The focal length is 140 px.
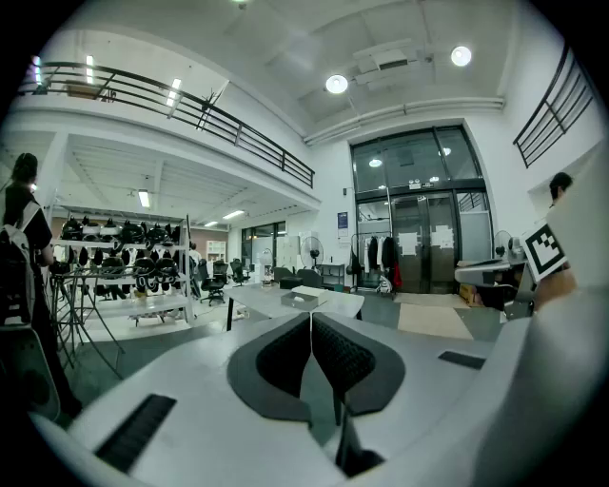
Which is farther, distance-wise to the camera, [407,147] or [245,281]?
[245,281]

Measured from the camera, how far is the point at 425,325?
1.484 m

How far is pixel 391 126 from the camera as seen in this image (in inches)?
115.17

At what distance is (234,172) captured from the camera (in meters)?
2.031

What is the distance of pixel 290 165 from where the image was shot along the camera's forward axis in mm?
3499

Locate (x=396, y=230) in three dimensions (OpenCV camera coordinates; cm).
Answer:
(221.9, -31.0, 322.4)

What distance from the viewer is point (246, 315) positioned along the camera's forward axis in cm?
220.9

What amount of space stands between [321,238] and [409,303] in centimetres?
272.3

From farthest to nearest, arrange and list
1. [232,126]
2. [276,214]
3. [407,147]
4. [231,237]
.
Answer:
[231,237], [276,214], [407,147], [232,126]

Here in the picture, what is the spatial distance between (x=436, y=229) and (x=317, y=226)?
309.6 cm

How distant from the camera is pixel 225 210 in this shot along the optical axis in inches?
168.48

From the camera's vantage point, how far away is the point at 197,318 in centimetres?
222.5

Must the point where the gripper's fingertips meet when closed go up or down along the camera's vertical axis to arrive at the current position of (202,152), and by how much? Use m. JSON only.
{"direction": "up", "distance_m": 1.335}

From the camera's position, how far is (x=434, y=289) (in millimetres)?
2609

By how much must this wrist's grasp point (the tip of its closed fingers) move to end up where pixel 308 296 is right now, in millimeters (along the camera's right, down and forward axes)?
(6, 314, 845)

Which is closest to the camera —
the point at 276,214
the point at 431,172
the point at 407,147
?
the point at 431,172

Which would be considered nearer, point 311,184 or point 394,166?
point 394,166

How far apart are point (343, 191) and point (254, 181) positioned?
2.406 metres

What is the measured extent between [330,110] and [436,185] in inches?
147.74

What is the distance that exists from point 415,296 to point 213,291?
5.019 meters

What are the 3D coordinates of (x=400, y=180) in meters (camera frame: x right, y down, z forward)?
(2.415, -1.632, 3.166)

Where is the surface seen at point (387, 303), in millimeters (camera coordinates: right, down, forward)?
(1601, 1206, 2502)

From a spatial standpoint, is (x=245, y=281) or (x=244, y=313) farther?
(x=245, y=281)

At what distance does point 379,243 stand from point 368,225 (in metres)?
0.807

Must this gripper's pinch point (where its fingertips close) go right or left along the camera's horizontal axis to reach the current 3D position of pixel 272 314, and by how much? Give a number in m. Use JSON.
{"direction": "left", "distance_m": 0.203}

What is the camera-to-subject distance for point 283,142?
3331 mm

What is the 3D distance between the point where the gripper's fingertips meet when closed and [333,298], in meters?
1.051
